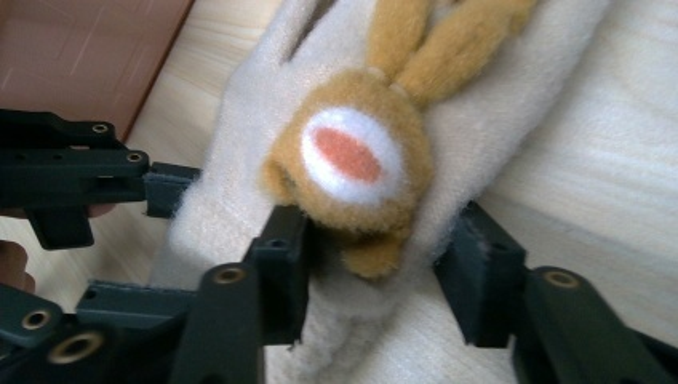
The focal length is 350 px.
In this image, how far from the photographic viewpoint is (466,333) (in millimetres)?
74

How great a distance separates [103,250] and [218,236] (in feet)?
0.461

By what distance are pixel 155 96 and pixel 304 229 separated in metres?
0.181

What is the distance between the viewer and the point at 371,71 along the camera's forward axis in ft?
0.310

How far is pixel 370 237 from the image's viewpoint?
0.095 meters

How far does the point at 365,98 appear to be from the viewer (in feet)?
0.295

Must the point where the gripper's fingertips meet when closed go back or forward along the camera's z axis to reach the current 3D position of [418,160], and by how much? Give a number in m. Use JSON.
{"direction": "back", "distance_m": 0.021}

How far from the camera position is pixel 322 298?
104mm

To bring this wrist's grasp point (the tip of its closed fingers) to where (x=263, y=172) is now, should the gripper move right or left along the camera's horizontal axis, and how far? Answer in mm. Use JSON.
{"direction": "left", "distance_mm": 28}

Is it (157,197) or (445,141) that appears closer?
(445,141)

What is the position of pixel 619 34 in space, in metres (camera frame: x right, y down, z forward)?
(0.079, -0.044, 0.097)

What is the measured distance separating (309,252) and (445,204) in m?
0.035

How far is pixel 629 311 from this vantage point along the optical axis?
3.32 inches

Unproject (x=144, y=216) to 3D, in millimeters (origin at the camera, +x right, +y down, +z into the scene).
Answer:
(-108, 14, 194)

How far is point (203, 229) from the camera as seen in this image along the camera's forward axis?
4.70 inches

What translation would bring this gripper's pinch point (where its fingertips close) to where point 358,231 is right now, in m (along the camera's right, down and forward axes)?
(-0.003, 0.004, -0.019)

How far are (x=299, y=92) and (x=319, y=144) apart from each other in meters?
0.025

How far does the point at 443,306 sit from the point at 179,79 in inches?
7.40

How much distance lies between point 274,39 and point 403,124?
0.049m

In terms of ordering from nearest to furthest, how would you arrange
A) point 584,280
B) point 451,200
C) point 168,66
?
point 584,280 < point 451,200 < point 168,66

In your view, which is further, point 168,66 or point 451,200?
point 168,66

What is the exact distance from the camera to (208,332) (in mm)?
51

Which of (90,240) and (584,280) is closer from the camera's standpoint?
(584,280)

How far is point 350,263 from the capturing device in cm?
8.9

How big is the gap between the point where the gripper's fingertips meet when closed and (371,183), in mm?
26

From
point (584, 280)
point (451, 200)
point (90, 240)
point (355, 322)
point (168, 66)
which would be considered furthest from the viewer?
point (168, 66)

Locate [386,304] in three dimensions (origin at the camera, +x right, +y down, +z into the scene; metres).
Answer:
(0.014, 0.033, 0.103)
